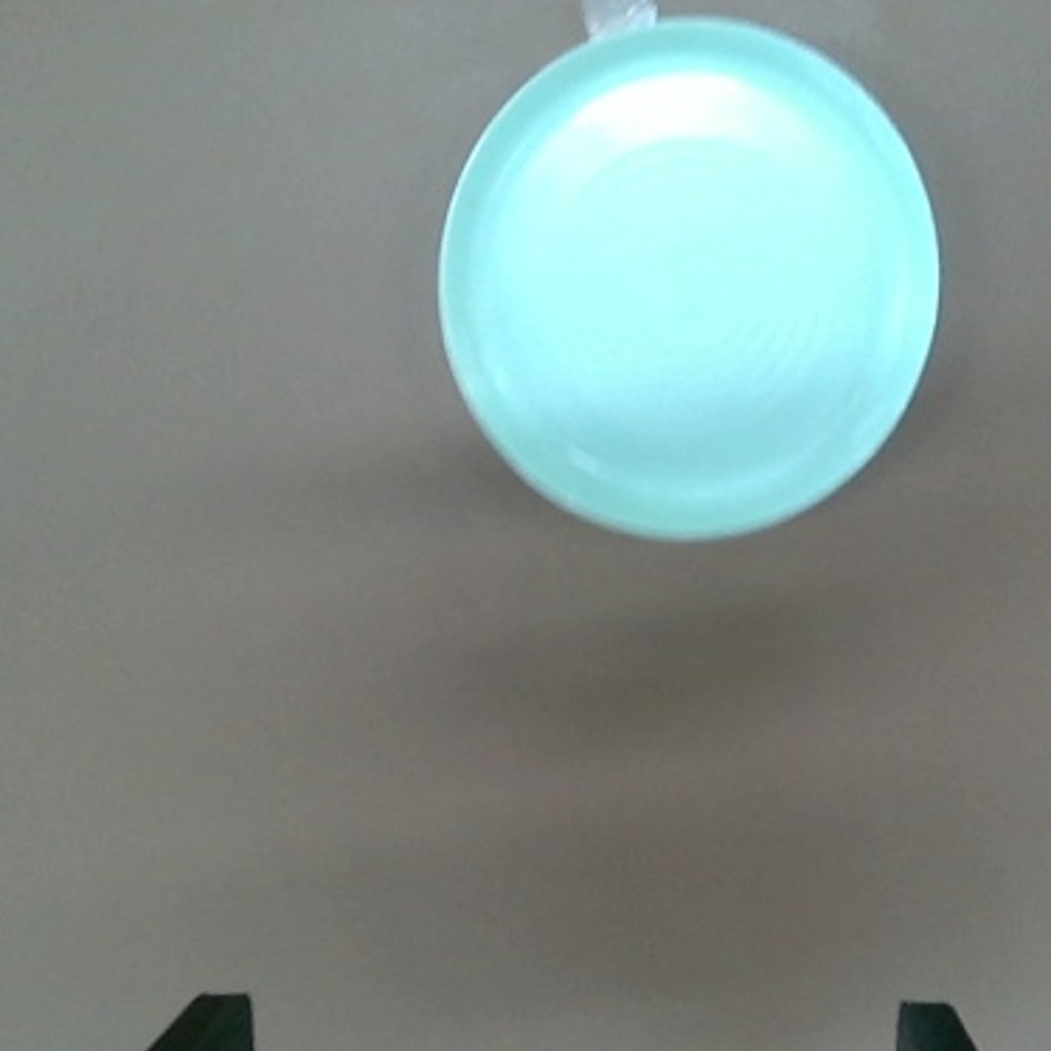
The plate: how wide?
Options: 18.5 centimeters | 8.8 centimeters
=> 18.5 centimeters
What's the depth of the plate in this frame?
Options: 192.8 centimeters | 18.4 centimeters | 40.3 centimeters | 88.1 centimeters
=> 40.3 centimeters
